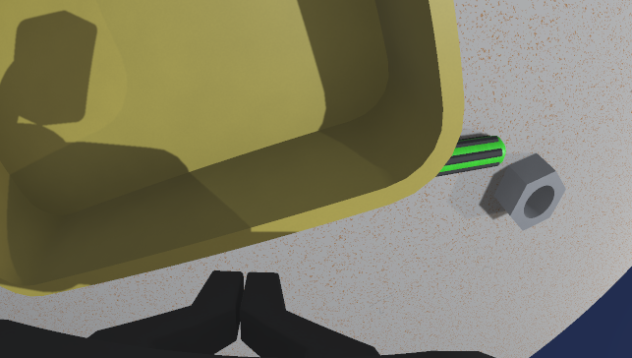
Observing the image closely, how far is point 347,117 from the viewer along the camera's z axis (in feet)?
0.527

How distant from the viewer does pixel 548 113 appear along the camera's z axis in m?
0.179

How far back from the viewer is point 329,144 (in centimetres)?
15.0

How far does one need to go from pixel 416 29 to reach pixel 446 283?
0.665 ft

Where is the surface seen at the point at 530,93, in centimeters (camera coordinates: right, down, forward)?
(11.8, -4.6, 17.0)

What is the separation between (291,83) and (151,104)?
0.200 ft

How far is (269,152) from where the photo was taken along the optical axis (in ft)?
0.516

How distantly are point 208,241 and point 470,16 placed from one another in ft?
0.480

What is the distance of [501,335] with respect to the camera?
1.077 feet

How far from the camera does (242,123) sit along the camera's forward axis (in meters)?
0.154

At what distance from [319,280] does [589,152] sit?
0.207 metres

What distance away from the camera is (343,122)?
16.2 centimetres

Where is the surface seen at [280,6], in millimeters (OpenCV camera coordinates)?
(-13, -67, 129)

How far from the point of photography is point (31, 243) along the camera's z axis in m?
0.142
